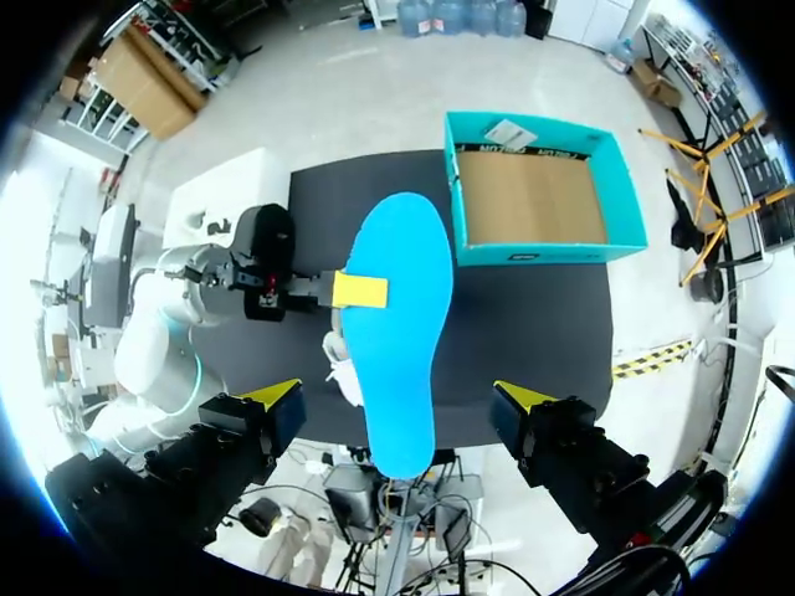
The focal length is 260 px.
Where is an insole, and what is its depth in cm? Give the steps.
Location: (401, 247)
Endpoints: (343, 330), (439, 338)
Size in the image = sqrt((439 - 343)^2 + (338 - 330)^2) = 96 px
Physical size ≈ 7.7 cm
Depth = focal length * physical size / size in the image = 260 * 7.7 / 96 = 20.9 cm
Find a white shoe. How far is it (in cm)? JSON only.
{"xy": [343, 373], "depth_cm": 49.3}
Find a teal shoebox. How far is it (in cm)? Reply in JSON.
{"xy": [542, 189], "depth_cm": 52.5}
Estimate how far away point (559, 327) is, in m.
0.50
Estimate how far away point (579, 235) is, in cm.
50.2
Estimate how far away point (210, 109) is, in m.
1.79
